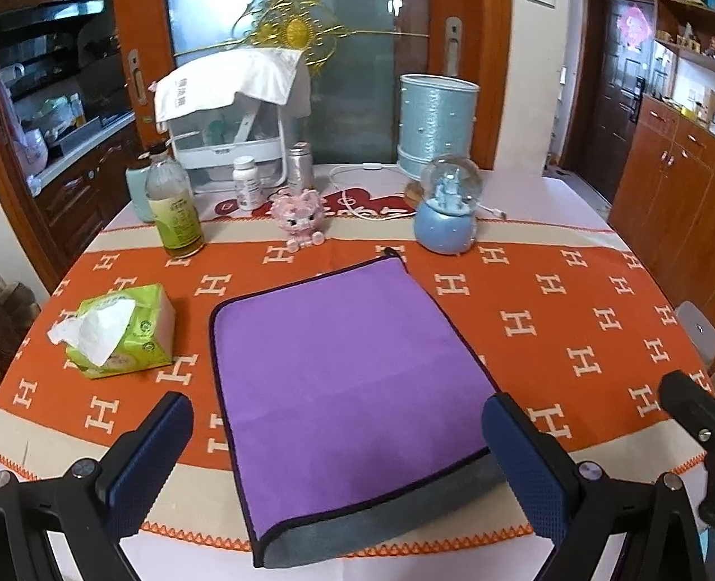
point <255, 124> or point <459, 208> farther away - Point <255, 124>.
point <593, 95> or point <273, 43> farther away - Point <593, 95>.
point <610, 436> or point <363, 213> farther away - Point <363, 213>.
point <445, 399> z distance from camera - 34.9 centimetres.
